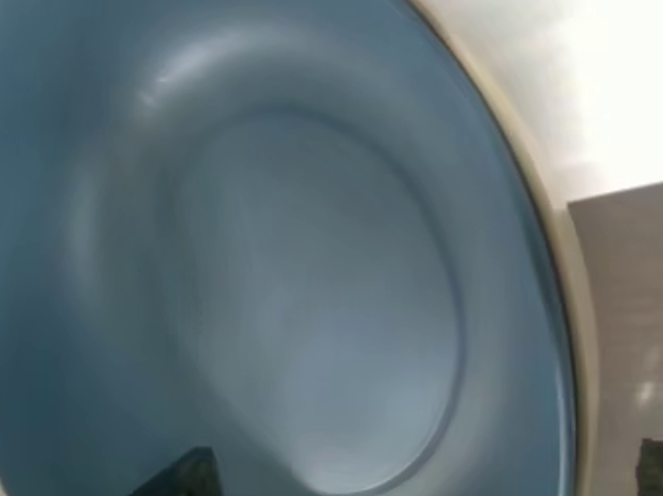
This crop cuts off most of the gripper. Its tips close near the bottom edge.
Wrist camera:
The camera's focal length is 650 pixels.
Find the depth of the blue plate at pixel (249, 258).

204 mm

Right or left: which way to slide the gripper toward the blue plate?

left

